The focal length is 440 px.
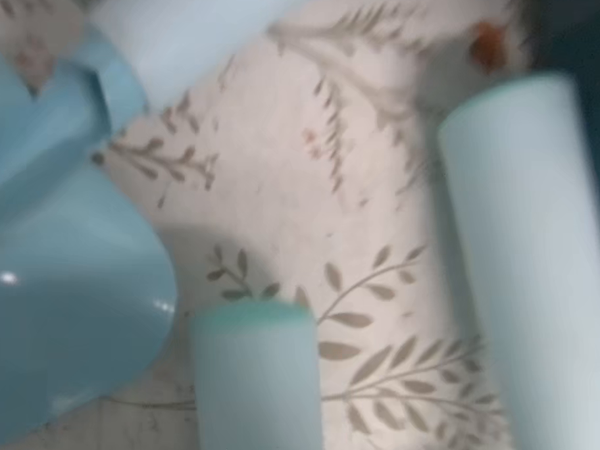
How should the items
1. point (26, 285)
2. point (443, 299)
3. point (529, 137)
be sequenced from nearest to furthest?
point (26, 285) < point (529, 137) < point (443, 299)

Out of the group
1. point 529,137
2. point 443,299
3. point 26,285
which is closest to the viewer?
point 26,285

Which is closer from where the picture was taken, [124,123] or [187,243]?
[124,123]

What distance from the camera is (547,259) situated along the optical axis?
0.091 metres

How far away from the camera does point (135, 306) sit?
7.1cm

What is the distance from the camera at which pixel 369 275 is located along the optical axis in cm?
10.7

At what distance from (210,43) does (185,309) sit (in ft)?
0.166

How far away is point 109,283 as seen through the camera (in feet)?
0.225

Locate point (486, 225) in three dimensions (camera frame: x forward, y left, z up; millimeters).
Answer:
(95, -37, -1)

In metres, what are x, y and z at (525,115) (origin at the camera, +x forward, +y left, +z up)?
(0.091, -0.041, 0.018)

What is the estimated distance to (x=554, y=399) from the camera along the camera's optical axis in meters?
0.091

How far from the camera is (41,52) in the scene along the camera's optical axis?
0.301 feet

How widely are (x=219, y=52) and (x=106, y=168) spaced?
35 millimetres

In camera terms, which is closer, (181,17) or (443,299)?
(181,17)

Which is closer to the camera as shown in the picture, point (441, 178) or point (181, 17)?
point (181, 17)

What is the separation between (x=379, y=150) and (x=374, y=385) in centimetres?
5.3

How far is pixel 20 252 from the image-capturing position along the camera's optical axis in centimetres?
6.6

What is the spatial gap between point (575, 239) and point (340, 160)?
0.049 metres

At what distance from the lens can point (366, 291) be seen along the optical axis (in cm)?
10.7

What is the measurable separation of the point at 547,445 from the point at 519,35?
0.088 m

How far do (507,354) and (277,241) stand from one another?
5.4cm

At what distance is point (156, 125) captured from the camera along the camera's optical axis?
97 millimetres

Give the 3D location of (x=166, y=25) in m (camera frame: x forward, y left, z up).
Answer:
(0.072, 0.021, 0.028)
